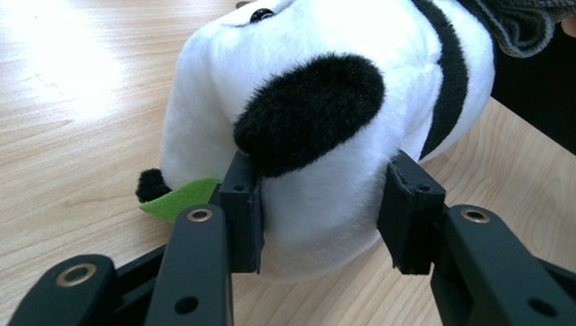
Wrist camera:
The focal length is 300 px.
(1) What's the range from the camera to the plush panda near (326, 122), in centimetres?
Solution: around 8.5 centimetres
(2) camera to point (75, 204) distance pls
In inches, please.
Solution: around 6.1 inches
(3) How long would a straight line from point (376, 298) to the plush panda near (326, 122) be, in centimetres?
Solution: around 13.6 centimetres
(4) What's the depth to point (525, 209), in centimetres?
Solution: around 28.5 centimetres
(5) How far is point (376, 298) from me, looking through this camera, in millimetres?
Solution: around 176 millimetres
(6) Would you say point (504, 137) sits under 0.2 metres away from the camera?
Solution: no
